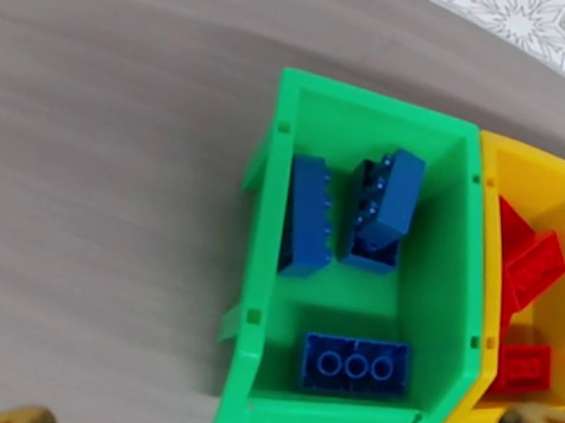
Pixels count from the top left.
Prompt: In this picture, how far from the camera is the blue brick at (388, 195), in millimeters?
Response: 263 millimeters

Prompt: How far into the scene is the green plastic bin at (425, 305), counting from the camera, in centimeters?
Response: 27.1 centimeters

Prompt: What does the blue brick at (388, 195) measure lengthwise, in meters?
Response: 0.056 meters

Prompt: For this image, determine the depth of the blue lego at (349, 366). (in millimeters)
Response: 268 millimeters

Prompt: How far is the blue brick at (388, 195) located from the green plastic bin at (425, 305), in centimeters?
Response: 6.8 centimeters

